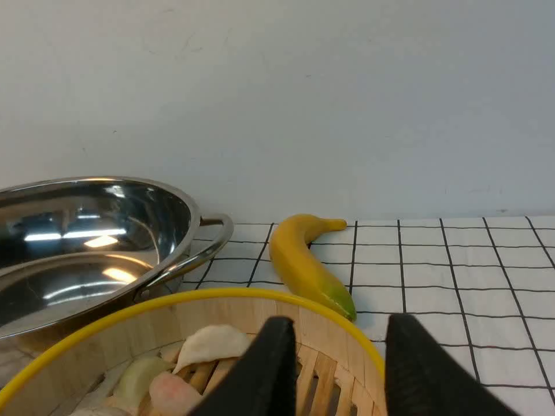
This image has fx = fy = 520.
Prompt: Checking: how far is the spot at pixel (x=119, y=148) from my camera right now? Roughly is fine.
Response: The camera is 60 centimetres from the spot at pixel (x=119, y=148).

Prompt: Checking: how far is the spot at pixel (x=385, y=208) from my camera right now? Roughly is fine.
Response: The camera is 59 centimetres from the spot at pixel (x=385, y=208).

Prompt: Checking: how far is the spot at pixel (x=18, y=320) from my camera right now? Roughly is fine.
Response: The camera is 48 centimetres from the spot at pixel (x=18, y=320).

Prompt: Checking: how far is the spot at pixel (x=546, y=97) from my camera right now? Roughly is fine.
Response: The camera is 52 centimetres from the spot at pixel (x=546, y=97).

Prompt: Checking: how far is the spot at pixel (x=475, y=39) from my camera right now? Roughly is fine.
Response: The camera is 51 centimetres from the spot at pixel (x=475, y=39).

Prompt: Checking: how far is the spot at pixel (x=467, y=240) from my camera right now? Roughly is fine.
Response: The camera is 54 centimetres from the spot at pixel (x=467, y=240).

